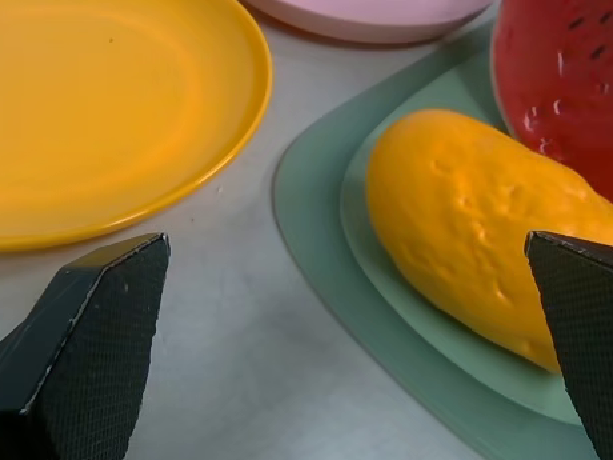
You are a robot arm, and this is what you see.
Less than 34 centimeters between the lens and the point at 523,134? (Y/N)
Y
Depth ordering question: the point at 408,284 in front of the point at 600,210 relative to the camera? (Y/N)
N
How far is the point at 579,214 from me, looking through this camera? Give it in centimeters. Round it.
15 centimeters
